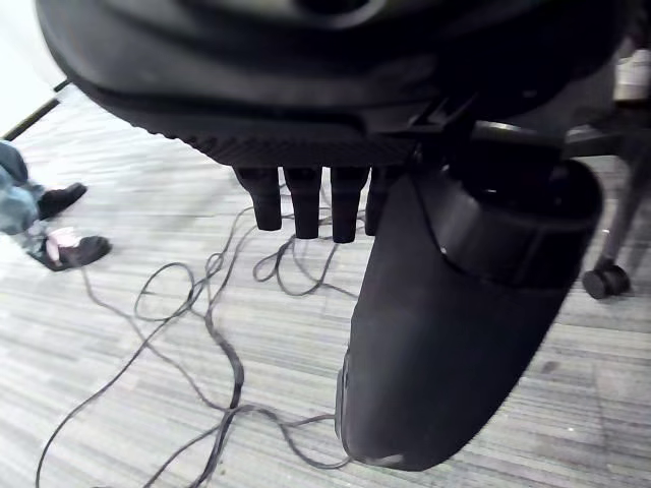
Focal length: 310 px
> Relative to the spot at pixel (204, 370), how far back does the spot at pixel (53, 351) sit?
0.159 meters
> Looking at this photo, what's the depth of the spot at pixel (200, 341)?
0.749 meters
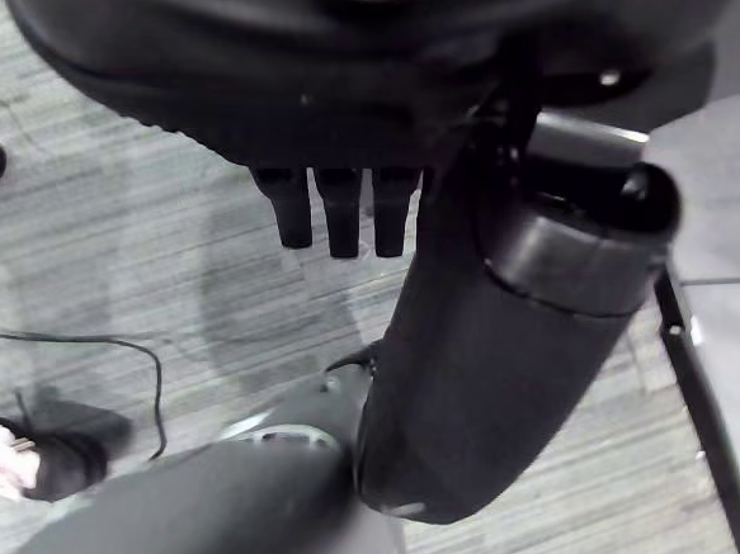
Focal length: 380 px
> Relative to the spot at pixel (411, 420), how far back does the spot at pixel (202, 511) sit?
0.030 meters
> Looking at this photo, what's the depth of the spot at pixel (542, 411)?
0.071 meters
